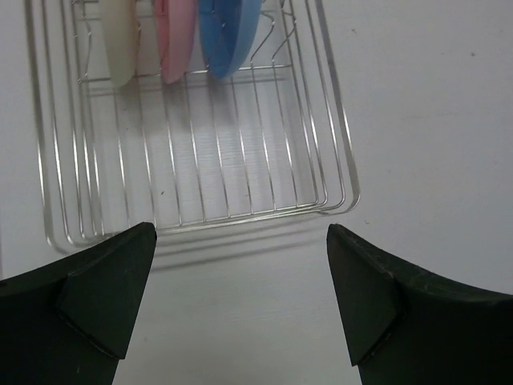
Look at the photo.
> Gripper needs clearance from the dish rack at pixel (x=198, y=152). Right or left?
right
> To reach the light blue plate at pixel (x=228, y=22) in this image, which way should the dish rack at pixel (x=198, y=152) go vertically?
up
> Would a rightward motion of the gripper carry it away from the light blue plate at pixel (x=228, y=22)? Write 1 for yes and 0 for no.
1
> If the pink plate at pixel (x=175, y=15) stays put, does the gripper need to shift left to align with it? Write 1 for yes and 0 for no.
1
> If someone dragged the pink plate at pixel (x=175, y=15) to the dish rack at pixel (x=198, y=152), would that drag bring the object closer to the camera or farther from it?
farther
